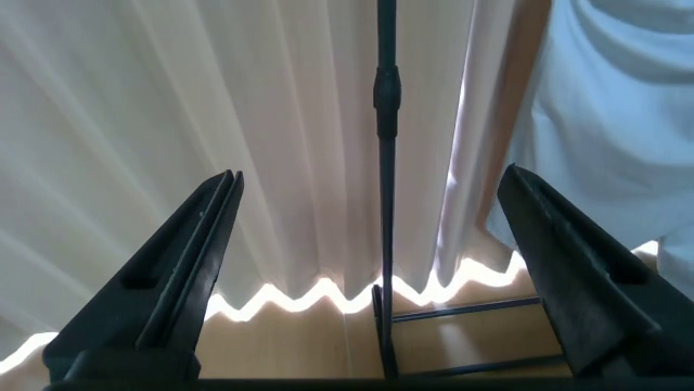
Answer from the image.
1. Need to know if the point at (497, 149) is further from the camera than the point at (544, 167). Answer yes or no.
Yes
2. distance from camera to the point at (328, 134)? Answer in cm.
64.7 centimeters
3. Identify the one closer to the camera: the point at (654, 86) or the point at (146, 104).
The point at (654, 86)
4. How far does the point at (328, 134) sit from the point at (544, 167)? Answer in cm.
36.6 centimeters
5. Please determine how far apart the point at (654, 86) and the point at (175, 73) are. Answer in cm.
64.6 centimeters
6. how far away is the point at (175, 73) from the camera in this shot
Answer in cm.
54.0 centimeters
